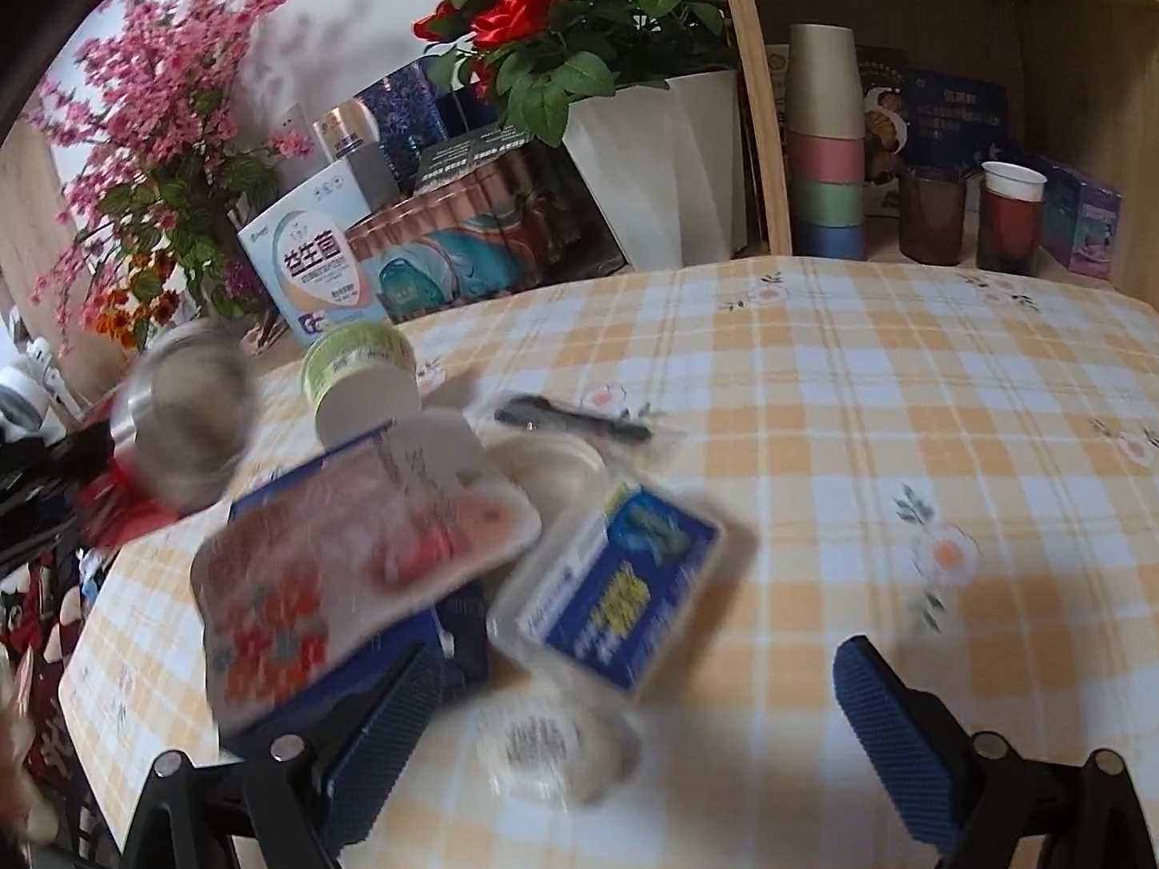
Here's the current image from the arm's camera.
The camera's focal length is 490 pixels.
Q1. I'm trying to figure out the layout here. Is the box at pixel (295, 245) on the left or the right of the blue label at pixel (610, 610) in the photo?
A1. left

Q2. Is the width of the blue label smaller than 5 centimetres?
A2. yes

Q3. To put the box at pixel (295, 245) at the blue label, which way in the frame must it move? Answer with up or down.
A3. down

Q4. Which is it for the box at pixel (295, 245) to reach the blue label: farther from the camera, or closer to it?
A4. closer

